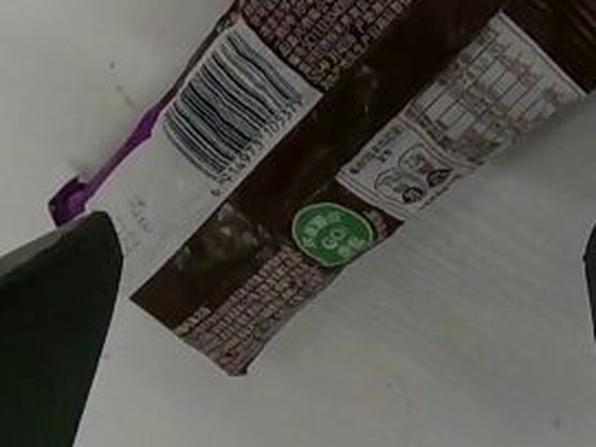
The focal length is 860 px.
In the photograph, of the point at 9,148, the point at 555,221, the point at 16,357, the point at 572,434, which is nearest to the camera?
the point at 16,357

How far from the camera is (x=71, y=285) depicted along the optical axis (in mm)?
135

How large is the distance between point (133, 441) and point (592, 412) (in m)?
0.141

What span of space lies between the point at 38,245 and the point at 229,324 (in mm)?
72

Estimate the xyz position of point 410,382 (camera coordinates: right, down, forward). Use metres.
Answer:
(0.027, 0.038, 0.211)

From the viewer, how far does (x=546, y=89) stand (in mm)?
148

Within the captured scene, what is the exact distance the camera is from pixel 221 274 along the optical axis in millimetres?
188

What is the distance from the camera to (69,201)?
0.211 metres

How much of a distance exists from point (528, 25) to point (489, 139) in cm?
2.2

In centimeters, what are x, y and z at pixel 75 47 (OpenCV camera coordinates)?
(-4.9, -3.9, 19.4)

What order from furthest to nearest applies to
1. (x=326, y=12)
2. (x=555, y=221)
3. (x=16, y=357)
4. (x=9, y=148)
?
(x=9, y=148) > (x=555, y=221) > (x=326, y=12) > (x=16, y=357)

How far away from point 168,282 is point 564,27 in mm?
101

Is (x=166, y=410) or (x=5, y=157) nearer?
(x=5, y=157)

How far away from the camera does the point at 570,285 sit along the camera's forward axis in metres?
0.177

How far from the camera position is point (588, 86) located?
14.7 cm

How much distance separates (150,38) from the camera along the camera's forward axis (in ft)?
0.606

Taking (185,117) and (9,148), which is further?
(9,148)

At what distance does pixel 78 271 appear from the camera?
13.7cm

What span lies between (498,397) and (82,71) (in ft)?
0.398

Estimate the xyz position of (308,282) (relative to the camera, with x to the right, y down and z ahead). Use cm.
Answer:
(0.3, 1.2, 18.5)

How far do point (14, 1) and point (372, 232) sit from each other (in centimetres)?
9.5

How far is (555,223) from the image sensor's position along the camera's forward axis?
0.170 meters

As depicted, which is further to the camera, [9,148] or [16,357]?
[9,148]
